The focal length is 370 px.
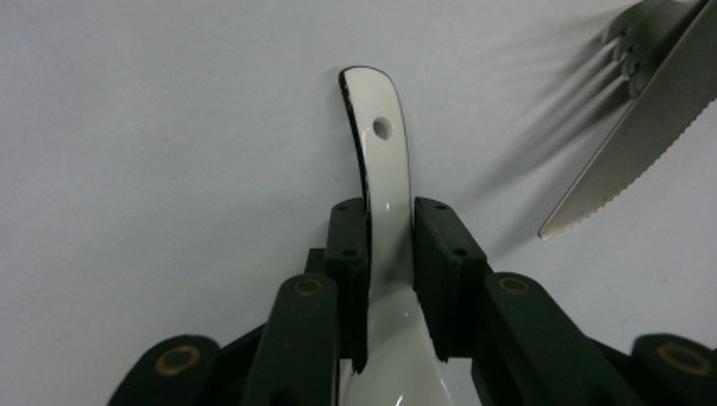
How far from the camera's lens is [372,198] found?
9.0cm

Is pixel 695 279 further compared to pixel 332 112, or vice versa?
pixel 695 279

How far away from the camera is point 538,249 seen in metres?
0.119

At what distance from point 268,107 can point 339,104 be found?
0.80 inches

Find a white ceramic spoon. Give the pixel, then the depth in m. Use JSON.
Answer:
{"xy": [383, 156], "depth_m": 0.091}

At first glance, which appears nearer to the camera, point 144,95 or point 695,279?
point 144,95

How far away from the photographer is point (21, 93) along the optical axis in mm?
93

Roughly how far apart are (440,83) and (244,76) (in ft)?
0.189

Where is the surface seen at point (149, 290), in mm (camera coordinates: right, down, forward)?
(-57, 24, 99)

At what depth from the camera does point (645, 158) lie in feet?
0.336

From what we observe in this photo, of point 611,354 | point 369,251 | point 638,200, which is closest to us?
point 611,354

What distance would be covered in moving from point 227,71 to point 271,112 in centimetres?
1.6

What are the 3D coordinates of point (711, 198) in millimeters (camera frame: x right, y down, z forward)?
(127, -1, 130)

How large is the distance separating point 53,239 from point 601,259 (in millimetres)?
165

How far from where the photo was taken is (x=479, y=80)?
0.371 feet

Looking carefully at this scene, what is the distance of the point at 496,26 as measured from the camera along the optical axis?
114 mm

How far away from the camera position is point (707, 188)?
129mm

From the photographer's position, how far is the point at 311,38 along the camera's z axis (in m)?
0.104
